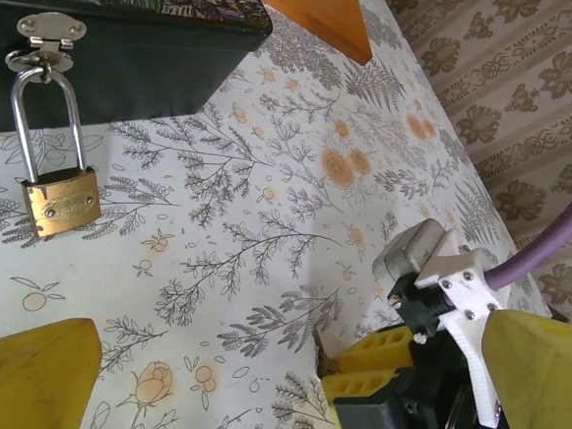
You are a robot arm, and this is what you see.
Would the brass padlock at 61,198 make it through a 40 millimeters-wide passage?
Answer: yes
depth of the brass padlock at 61,198
Answer: approx. 169 millimeters
How long would the brass padlock at 61,198 be if I held it up to a ruler?
Answer: approx. 72 millimeters
